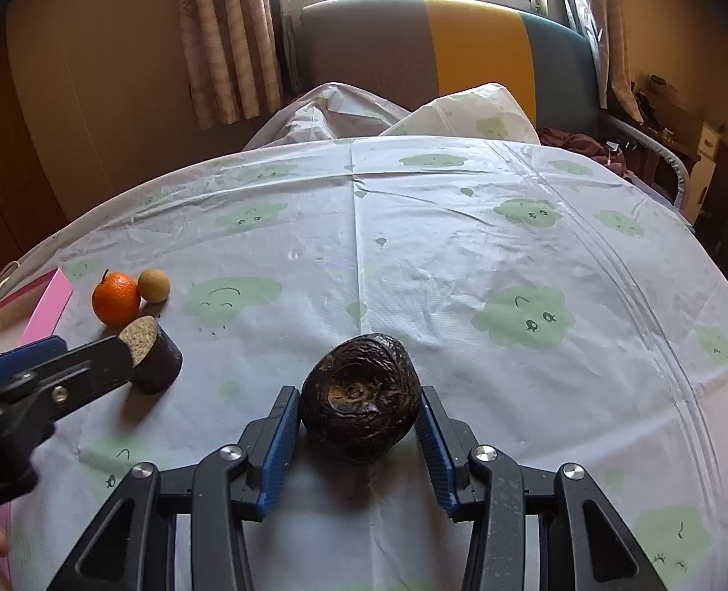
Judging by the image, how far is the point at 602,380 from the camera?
0.116m

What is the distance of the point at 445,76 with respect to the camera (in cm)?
75.4

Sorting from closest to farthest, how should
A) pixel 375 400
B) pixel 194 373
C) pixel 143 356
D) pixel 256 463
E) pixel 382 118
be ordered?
pixel 256 463 < pixel 375 400 < pixel 143 356 < pixel 194 373 < pixel 382 118

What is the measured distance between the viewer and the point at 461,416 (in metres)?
0.115

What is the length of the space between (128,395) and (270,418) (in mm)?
109

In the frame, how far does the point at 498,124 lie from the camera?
1.441 feet

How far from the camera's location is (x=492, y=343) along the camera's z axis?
14.0 centimetres

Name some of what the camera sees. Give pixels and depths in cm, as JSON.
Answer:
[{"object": "dark wrinkled round fruit", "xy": [360, 397], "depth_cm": 9.9}]

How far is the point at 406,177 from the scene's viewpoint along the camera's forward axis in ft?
0.885

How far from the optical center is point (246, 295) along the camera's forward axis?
17.9 cm

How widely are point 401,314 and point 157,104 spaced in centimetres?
132.5

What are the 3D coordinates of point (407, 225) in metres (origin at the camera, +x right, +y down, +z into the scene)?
(0.031, -0.050, 0.215)

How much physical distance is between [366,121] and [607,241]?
0.569m

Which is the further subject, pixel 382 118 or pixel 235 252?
pixel 382 118

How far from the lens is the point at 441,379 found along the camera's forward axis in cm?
12.9

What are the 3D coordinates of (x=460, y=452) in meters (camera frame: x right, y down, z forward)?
(0.027, 0.043, 0.074)

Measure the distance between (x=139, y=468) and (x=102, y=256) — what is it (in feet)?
0.989

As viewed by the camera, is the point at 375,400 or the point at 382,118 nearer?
the point at 375,400
